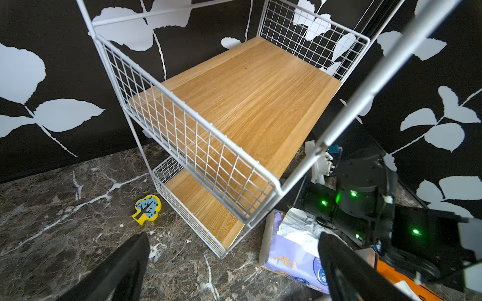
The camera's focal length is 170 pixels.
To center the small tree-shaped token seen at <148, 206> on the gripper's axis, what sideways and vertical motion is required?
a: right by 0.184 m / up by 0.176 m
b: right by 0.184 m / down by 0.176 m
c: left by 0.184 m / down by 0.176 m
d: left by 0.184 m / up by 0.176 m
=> c: left by 0.184 m / down by 0.176 m
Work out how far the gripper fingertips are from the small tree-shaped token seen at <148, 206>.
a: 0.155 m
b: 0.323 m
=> b: 0.323 m
